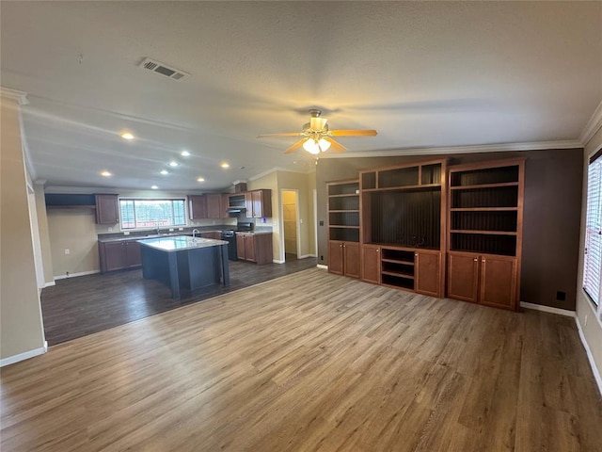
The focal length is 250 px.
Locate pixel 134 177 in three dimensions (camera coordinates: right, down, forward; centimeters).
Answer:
(-418, -122, 635)

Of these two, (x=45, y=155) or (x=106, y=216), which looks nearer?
(x=45, y=155)

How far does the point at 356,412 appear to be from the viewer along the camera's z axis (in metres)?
1.94

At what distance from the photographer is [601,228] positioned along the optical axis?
2420 millimetres

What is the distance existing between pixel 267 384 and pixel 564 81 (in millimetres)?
3372

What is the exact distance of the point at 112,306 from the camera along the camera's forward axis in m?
4.25

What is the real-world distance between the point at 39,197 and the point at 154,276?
2.93 metres

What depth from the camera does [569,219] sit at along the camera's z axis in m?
3.46

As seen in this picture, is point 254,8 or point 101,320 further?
point 101,320

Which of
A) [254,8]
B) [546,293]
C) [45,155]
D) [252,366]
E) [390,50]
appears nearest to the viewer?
[254,8]

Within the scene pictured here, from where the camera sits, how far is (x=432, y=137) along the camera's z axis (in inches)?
147

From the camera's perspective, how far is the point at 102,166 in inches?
209

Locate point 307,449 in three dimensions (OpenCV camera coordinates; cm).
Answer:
(4, 146, 165)

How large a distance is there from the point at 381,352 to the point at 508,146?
362cm

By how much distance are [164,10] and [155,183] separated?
6.71m

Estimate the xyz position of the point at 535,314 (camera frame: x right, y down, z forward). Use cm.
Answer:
(330, 125, 355)

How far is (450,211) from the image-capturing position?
13.5 feet

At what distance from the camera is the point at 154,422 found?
1.89 m

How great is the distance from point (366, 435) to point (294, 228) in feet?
22.3

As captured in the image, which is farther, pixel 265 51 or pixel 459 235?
pixel 459 235

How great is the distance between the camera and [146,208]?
7.79 m

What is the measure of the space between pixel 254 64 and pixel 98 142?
380 centimetres

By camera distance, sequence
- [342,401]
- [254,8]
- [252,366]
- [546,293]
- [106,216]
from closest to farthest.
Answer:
[254,8] → [342,401] → [252,366] → [546,293] → [106,216]
